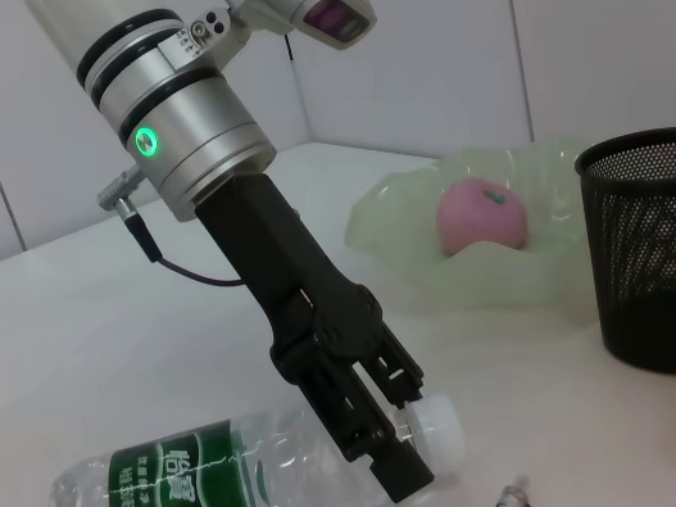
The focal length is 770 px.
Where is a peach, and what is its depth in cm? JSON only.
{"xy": [482, 217], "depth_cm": 54.6}
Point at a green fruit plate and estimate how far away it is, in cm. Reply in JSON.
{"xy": [408, 244], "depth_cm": 58.5}
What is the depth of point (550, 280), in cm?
46.5
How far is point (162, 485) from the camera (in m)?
0.309
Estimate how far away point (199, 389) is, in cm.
49.7
